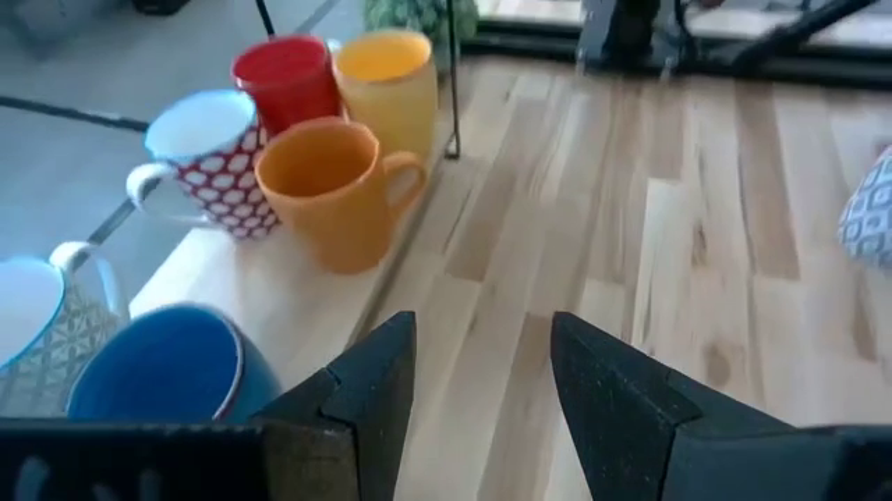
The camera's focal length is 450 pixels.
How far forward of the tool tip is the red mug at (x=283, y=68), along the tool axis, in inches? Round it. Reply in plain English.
About 14 in, forward only.
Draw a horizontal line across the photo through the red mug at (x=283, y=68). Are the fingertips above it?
No.
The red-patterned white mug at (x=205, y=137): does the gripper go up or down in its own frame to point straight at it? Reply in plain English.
Move up.
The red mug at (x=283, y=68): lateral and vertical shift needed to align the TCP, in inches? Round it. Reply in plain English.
Roughly 6 in left and 3 in up.
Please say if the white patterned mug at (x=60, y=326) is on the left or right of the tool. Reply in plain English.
My answer: left.
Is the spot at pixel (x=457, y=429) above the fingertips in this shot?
No.
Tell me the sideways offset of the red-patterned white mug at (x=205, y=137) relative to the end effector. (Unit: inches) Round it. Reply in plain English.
Just about 7 in left.
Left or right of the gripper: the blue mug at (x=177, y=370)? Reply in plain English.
The answer is left.
